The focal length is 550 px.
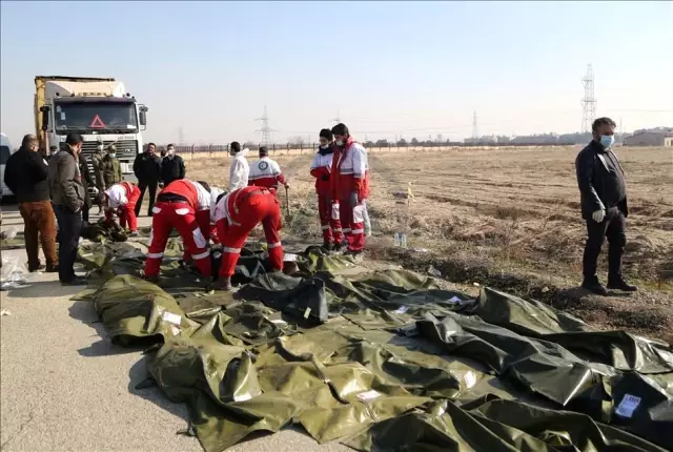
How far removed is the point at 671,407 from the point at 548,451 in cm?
88

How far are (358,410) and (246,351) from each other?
1.07 metres

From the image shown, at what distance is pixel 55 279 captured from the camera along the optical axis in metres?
7.38

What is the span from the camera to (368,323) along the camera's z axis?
527 cm

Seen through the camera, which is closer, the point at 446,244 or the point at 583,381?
the point at 583,381

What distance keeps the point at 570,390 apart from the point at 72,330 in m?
4.35

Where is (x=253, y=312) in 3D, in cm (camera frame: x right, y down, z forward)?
(-79, 83, 530)

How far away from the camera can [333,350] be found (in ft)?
14.9

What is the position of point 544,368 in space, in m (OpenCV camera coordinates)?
(1.43, 0.98, 3.81)

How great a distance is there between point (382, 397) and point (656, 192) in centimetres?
1644

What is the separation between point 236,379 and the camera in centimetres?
359

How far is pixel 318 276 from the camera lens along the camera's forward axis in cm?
648

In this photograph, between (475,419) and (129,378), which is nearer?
(475,419)

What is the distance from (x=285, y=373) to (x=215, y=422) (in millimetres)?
634

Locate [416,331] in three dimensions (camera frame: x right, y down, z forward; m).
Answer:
(0.70, 0.92, 4.78)

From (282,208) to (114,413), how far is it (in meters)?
11.4

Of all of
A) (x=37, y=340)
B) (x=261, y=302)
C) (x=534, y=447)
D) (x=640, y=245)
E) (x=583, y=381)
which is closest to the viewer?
(x=534, y=447)

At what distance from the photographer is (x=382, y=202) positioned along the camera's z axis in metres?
16.9

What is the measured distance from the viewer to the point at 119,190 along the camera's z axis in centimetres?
1032

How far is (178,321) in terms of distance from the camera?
16.1 ft

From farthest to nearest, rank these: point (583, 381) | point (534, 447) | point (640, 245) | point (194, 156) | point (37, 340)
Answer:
point (194, 156), point (640, 245), point (37, 340), point (583, 381), point (534, 447)

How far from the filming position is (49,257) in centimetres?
779

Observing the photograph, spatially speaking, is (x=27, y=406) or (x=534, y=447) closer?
(x=534, y=447)
